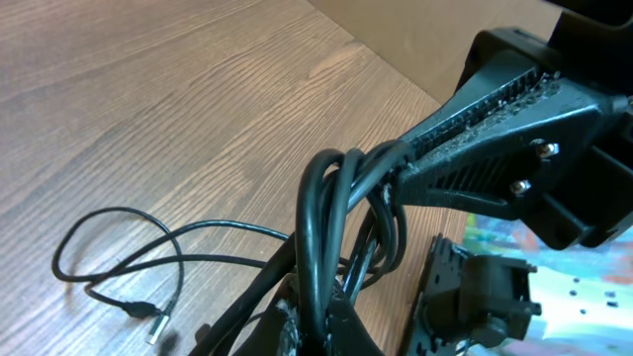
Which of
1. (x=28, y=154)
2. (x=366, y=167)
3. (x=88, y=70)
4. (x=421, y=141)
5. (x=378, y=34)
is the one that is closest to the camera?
(x=366, y=167)

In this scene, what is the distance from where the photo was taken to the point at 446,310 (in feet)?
1.278

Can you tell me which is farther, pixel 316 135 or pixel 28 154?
pixel 316 135

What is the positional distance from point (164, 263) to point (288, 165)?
0.229 m

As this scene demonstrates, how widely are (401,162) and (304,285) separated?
0.066m

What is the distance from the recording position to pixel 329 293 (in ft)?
0.269

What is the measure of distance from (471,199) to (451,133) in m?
0.034

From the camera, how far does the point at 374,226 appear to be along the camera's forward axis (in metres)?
0.129

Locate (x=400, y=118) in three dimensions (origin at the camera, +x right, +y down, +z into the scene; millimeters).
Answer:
(183, -134, 714)

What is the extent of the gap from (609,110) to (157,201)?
423mm

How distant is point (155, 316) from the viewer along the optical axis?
13.26 inches

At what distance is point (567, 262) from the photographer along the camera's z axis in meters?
0.921

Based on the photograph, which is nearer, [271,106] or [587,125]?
[587,125]

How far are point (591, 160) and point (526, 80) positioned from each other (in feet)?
0.149

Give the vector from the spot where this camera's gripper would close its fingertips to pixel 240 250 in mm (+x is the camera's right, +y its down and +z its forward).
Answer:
(-98, 59, 318)

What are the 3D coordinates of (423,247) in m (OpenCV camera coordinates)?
(0.179, 0.117, 0.542)

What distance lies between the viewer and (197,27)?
59.7 centimetres

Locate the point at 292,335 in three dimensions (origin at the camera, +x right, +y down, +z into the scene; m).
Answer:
(-0.006, 0.036, 0.073)

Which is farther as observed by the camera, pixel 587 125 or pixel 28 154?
pixel 28 154

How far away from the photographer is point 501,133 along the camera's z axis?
122mm

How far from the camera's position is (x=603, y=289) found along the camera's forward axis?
1.055ft

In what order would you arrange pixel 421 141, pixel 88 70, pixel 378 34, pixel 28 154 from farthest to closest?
pixel 378 34 → pixel 88 70 → pixel 28 154 → pixel 421 141

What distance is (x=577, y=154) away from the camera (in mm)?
134

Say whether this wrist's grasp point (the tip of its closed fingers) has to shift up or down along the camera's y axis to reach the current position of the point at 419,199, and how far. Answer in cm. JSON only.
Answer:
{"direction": "up", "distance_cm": 2.5}

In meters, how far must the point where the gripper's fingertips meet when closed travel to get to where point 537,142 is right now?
0.105

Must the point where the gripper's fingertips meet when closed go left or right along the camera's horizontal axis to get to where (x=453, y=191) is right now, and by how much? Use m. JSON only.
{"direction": "right", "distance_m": 0.060}
